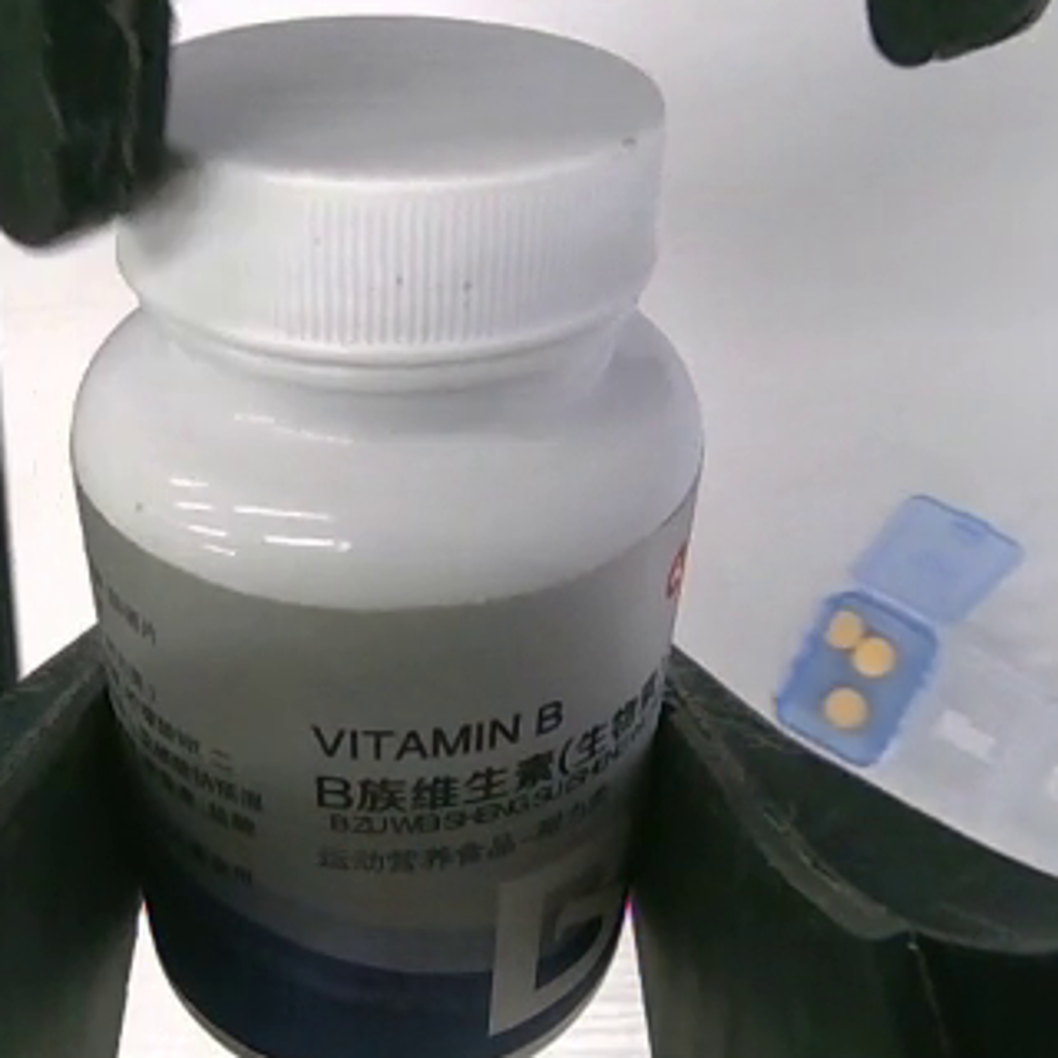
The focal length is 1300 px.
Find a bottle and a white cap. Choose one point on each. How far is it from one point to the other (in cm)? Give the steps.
Bottle: at (388, 424), depth ≈ 8.3 cm
White cap: at (401, 186), depth ≈ 7.5 cm
Difference across the image ≈ 1.3 cm
Depth difference = 8.3 − 7.5 = 0.8 cm
Distance = √(difference across the image² + depth difference²) = √(1.3² + 0.8²) = 1.5 cm
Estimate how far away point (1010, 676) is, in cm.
31.6
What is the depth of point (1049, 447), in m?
0.336
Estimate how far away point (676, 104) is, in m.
0.357
